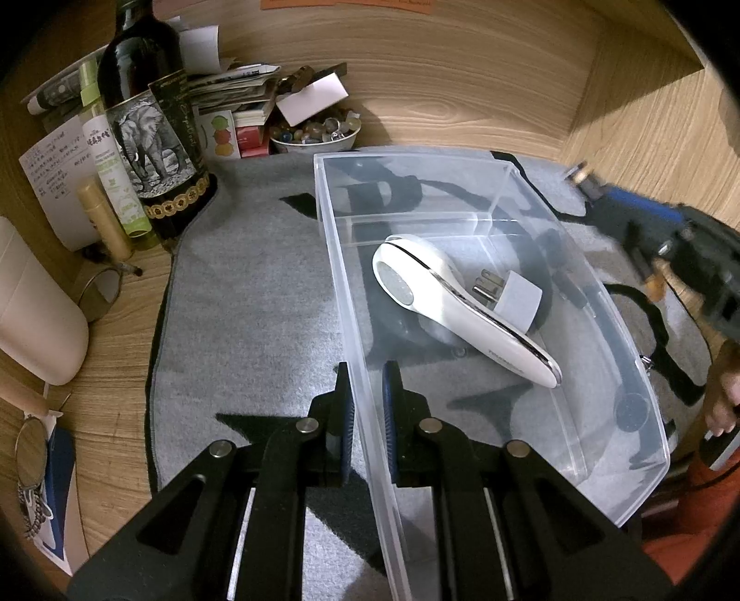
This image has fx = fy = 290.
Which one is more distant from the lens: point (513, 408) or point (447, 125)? point (447, 125)
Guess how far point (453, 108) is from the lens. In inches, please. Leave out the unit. 13.3
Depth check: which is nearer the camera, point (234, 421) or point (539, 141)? point (234, 421)
